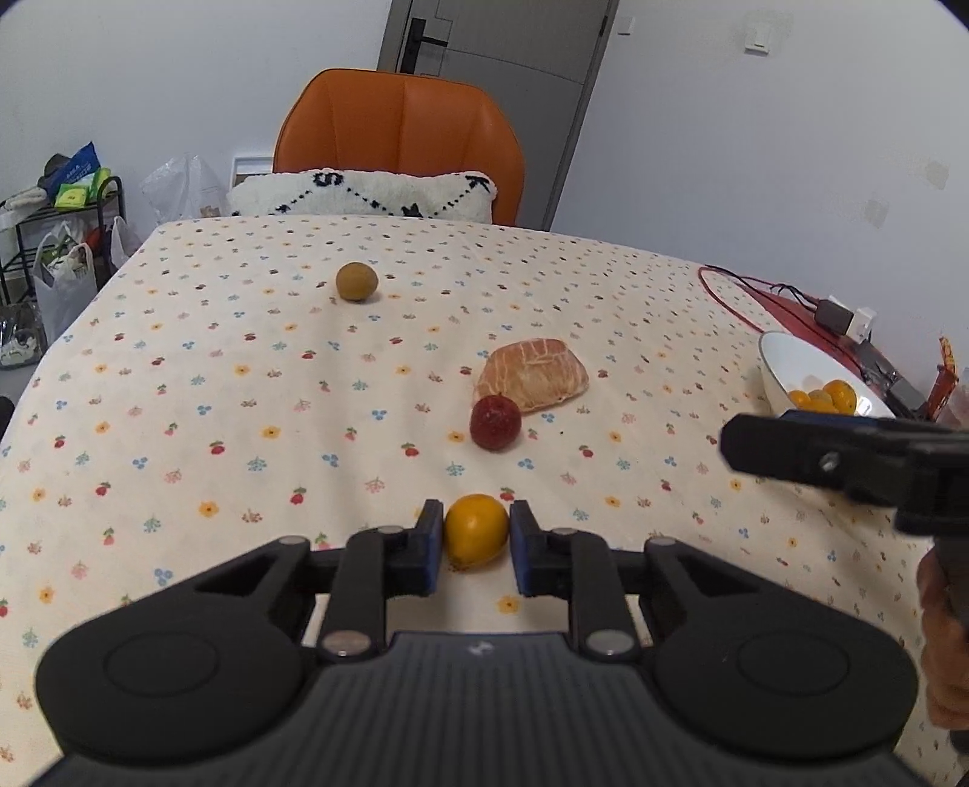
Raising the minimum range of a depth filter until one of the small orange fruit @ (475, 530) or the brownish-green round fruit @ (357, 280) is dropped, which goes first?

the small orange fruit

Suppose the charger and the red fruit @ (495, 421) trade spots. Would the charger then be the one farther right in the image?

no

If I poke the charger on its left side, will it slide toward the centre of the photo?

no

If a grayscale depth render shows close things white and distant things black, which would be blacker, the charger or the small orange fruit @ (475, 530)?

the charger

